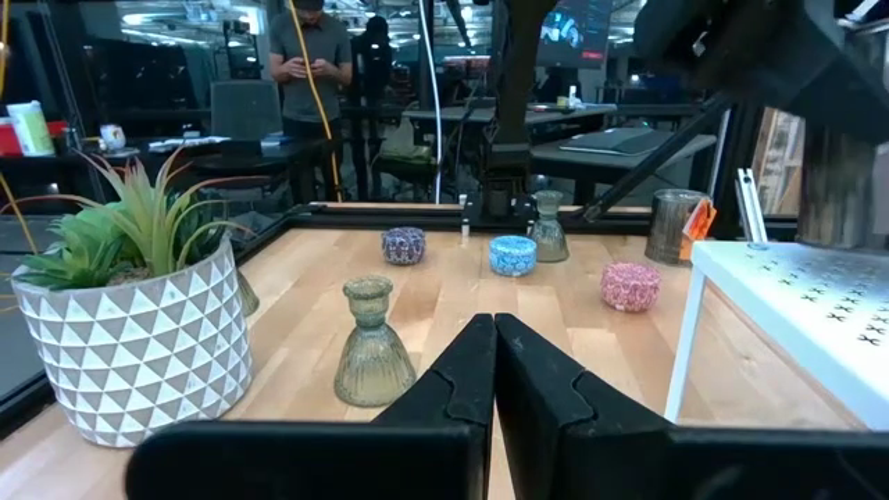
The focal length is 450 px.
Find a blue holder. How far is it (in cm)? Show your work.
Position in the image: (514, 249)
Opposite edges: (489, 256), (535, 256)
Size in pixels = 535 - 489 = 46 px
Actual size: about 6.0 cm
Depth = focal length * actual size / size in pixels = 450 * 6.0 / 46 = 58.7 cm
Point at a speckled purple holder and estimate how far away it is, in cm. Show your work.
Position in the image: (403, 238)
Opposite edges: (382, 246), (424, 246)
Size in pixels = 424 - 382 = 42 px
Actual size: about 5.8 cm
Depth = focal length * actual size / size in pixels = 450 * 5.8 / 42 = 62.1 cm
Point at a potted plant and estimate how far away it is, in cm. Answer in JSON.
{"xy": [128, 296], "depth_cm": 28.2}
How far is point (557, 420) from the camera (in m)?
0.060
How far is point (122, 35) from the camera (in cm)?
287.9
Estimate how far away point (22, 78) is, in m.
2.508
